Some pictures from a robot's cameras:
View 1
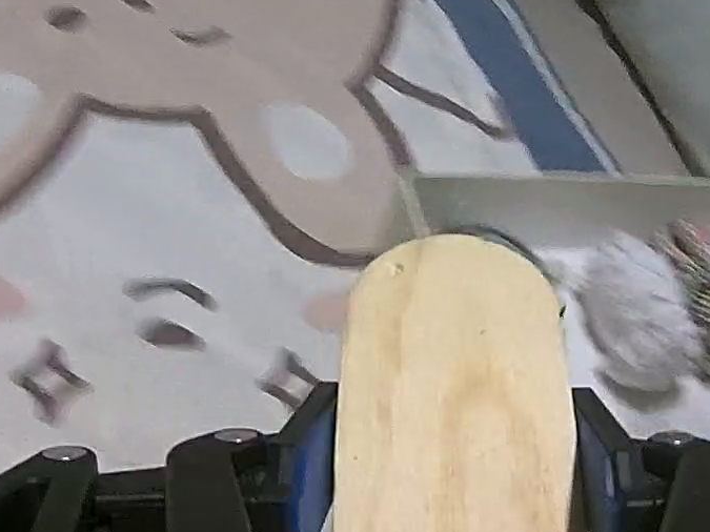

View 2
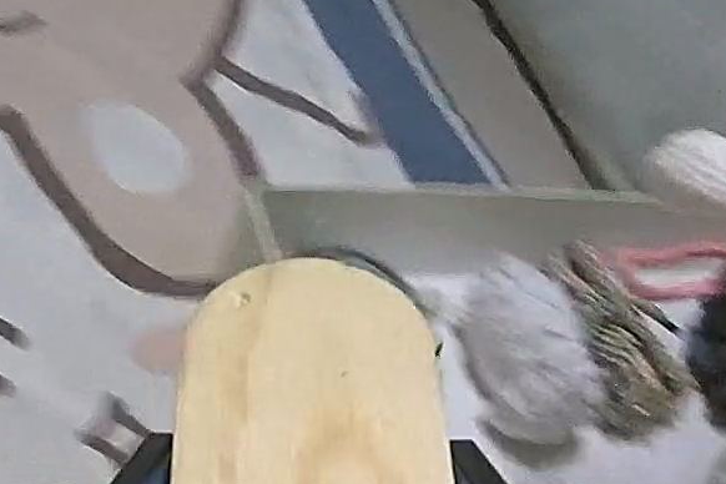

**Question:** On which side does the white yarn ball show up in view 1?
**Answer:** Right

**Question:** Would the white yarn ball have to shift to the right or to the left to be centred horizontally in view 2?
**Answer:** Left

